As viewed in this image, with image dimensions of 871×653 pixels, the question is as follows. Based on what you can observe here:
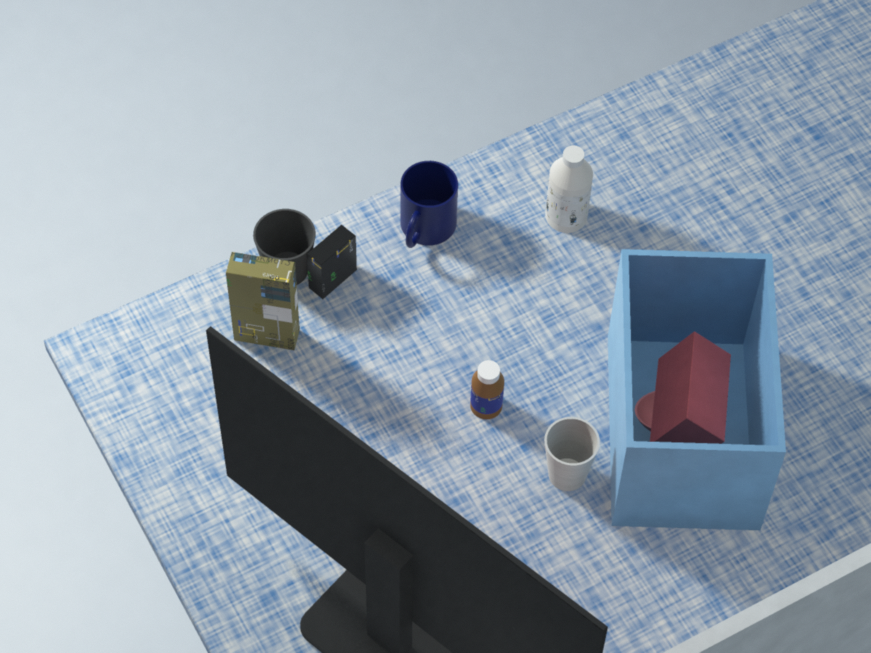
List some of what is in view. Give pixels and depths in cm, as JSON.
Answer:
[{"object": "mug", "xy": [428, 203], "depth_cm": 311.3}, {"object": "monitor", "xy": [382, 535], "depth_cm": 251.9}]

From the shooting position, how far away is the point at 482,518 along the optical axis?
112.01 inches

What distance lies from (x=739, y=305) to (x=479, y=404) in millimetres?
383

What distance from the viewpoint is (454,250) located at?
3.074 meters

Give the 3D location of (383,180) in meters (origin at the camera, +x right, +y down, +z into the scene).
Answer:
(-0.106, -0.297, 4.305)

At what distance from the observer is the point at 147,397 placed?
2936 mm

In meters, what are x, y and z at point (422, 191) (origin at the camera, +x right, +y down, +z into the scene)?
(-0.020, -0.197, 3.099)

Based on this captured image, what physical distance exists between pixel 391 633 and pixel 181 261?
1666 millimetres

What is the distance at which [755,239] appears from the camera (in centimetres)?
309.2

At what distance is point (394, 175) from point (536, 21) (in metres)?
0.509

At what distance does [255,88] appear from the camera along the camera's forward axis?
14.515ft

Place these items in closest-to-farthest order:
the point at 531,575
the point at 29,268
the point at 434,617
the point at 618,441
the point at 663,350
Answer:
the point at 531,575, the point at 434,617, the point at 618,441, the point at 663,350, the point at 29,268

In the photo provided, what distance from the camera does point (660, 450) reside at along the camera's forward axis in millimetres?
2660

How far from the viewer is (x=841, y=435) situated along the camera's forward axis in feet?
9.583

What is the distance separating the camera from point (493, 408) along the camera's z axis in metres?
2.902

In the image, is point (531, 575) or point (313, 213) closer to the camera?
point (531, 575)

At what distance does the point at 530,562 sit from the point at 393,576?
0.337 meters

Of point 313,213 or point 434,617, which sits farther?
point 313,213
